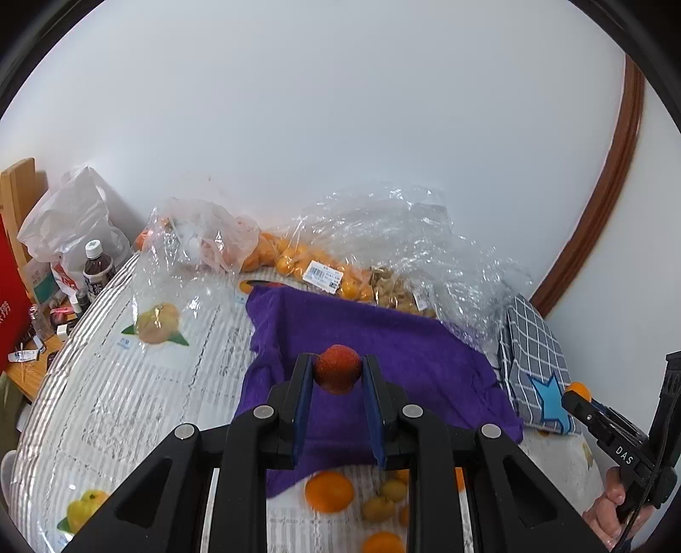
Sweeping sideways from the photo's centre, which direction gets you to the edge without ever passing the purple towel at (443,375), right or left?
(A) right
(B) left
B
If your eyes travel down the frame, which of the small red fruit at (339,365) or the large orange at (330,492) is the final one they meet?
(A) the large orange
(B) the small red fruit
A
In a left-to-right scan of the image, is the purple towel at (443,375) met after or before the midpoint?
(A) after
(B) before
A
